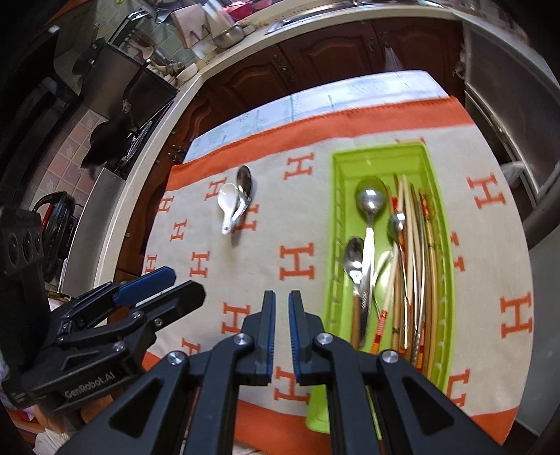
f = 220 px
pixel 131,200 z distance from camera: 44.7 cm
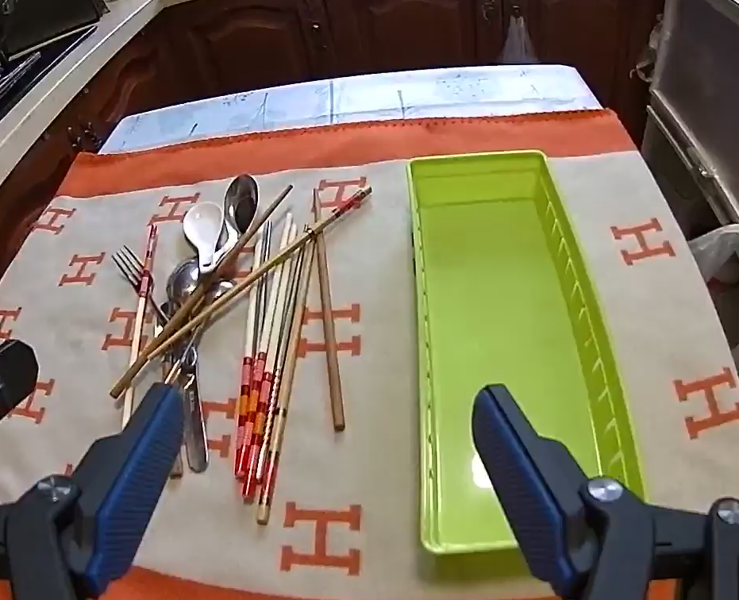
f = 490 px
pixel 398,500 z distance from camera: 26.7 cm
